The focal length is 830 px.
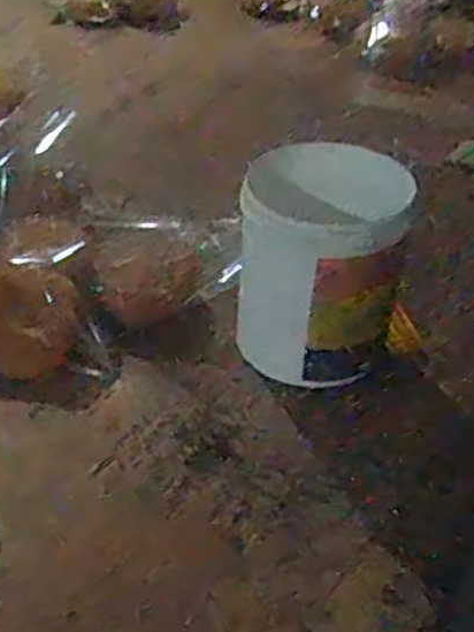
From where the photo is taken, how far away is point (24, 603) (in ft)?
1.390

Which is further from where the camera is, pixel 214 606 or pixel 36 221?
pixel 36 221

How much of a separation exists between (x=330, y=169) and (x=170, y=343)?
0.524 feet

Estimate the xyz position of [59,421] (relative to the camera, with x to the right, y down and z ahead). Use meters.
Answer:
(-0.114, 0.068, 0.526)

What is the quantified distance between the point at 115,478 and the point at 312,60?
0.642 m

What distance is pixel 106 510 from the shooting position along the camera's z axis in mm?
480

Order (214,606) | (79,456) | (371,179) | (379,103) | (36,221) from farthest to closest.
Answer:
(379,103)
(36,221)
(371,179)
(79,456)
(214,606)

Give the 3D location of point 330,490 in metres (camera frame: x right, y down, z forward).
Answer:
(0.056, 0.106, 0.502)

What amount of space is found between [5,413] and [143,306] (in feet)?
0.417

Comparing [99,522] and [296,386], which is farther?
[296,386]

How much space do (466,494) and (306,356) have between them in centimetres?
13.4

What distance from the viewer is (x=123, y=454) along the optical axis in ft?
1.670

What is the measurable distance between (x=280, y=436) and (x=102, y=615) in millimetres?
168

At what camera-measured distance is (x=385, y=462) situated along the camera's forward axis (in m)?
0.510

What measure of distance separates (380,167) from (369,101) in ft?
1.237

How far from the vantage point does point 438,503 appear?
47.1 cm

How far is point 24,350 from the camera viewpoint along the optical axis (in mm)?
556

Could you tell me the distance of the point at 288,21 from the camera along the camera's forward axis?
1006 millimetres

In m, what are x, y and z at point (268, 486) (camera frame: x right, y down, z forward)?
(0.019, 0.104, 0.504)

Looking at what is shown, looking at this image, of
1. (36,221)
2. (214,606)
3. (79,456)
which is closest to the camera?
(214,606)

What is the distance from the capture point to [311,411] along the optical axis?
1.788ft

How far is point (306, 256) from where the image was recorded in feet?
1.694

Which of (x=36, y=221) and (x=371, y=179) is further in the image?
(x=36, y=221)
